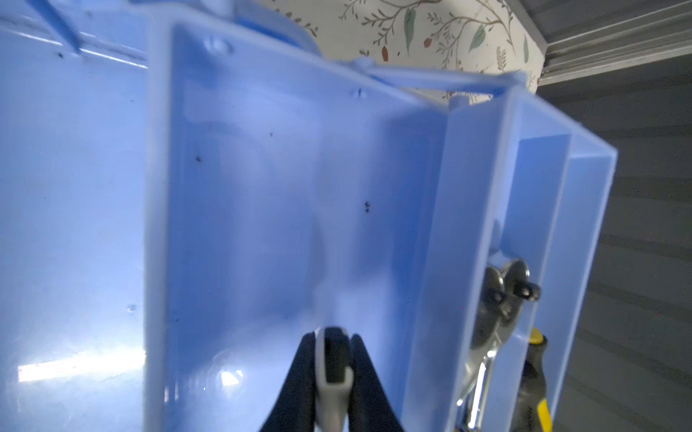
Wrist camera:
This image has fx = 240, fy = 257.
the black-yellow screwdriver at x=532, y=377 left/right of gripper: right
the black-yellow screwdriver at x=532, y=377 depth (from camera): 13 centimetres
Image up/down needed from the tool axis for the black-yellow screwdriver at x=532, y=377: down
